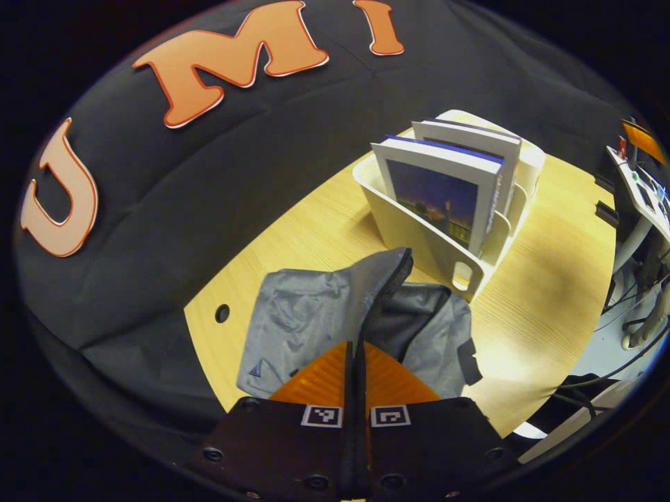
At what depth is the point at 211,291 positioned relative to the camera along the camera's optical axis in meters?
0.57

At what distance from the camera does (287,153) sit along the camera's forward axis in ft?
1.62

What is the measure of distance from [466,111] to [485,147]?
0.96 metres

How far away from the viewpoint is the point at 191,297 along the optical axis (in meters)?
0.57

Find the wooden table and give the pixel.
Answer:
[553, 293]

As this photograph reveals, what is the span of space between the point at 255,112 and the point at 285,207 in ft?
1.04

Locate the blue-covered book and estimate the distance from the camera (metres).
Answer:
(441,199), 0.246 metres

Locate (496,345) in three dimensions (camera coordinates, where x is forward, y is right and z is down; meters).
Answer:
(0.259, 0.258, 0.173)

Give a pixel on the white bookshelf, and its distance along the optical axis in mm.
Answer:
(424, 240), 293 mm

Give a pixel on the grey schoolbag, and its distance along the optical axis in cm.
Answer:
(315,318), 37.1 cm

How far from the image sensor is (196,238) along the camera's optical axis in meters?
0.48

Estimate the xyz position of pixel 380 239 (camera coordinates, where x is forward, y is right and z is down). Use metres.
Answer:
(0.474, 0.097, -0.029)

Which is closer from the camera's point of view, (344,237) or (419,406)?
(419,406)

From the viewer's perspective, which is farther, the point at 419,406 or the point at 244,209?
the point at 244,209

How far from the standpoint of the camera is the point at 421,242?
0.30m

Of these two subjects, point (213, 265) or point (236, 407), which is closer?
point (236, 407)

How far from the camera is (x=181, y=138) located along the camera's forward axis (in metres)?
0.30

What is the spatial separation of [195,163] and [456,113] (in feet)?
1.84

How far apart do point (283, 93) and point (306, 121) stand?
10.9cm

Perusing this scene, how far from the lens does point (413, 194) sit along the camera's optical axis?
284 millimetres

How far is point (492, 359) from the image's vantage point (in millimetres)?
248
